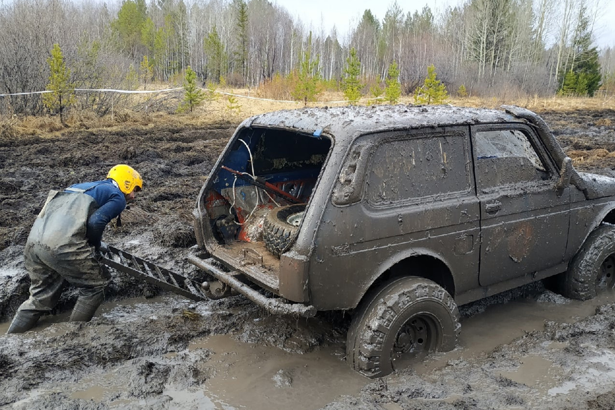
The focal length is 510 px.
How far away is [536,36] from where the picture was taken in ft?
170

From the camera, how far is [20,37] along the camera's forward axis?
19.4 meters

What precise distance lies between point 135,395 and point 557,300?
13.2ft

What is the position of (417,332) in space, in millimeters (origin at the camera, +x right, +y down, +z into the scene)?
(845, 973, 3926)

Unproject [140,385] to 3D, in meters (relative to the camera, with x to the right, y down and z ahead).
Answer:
(-1.16, 1.25, 3.56)

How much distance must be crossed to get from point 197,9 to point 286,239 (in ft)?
197

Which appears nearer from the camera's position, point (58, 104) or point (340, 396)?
point (340, 396)

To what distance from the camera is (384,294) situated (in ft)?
11.9

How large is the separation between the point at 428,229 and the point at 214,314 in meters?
2.17

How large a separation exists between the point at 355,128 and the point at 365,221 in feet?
2.19

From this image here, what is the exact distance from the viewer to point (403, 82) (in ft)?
145

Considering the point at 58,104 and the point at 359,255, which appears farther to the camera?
the point at 58,104

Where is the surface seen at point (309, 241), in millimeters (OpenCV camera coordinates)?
(15, 234, 3296)

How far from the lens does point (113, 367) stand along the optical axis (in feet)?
12.5

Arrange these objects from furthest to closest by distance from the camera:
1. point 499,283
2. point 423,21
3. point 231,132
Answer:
1. point 423,21
2. point 231,132
3. point 499,283

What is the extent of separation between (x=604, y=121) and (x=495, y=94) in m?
17.3

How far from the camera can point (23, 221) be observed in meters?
7.45

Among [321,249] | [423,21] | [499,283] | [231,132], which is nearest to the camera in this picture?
[321,249]

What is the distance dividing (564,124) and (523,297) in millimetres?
19165

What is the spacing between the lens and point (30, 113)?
18787mm

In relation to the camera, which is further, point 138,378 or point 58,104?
point 58,104

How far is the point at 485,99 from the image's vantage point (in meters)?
37.4

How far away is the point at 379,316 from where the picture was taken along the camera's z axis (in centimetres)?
351
